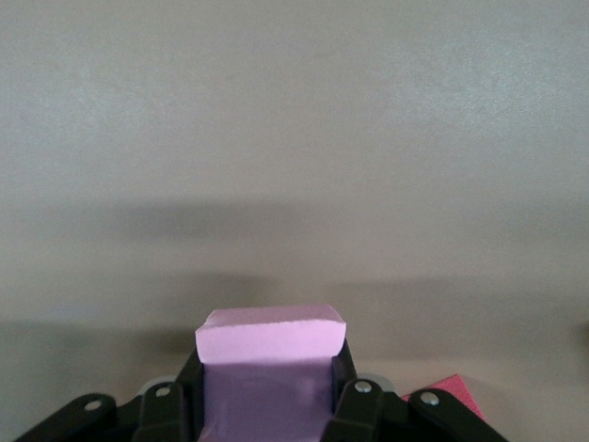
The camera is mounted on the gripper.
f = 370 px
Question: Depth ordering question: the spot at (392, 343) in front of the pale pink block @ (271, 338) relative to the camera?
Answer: No

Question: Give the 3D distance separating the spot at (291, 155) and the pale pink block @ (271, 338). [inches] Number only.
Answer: 6.4

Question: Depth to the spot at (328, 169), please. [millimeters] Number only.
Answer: 267

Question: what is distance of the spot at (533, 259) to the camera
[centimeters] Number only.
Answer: 26.2

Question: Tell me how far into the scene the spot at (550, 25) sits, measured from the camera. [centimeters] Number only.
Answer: 23.4

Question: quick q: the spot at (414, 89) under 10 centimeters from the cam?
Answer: No

